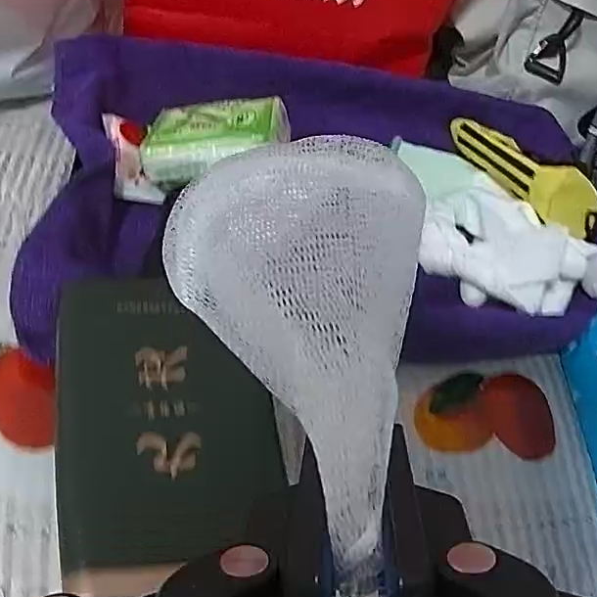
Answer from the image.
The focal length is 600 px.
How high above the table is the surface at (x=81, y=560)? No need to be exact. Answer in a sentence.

It's 0.06 m up.

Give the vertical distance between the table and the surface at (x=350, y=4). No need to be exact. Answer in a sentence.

It's 0.08 m up.

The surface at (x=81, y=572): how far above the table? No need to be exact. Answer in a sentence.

It's 0.06 m up.

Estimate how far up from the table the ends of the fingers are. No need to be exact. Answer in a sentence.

The drop is 0.13 m.

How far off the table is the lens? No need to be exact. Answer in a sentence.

The camera is at 0.25 m.

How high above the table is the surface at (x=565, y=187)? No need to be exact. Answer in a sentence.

Its height is 0.07 m.

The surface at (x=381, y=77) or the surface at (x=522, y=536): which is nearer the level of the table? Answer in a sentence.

It's the surface at (x=522, y=536).

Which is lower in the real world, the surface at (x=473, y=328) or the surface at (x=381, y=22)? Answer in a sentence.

It's the surface at (x=473, y=328).

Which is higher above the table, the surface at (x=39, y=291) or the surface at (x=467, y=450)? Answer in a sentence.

The surface at (x=39, y=291) is higher.

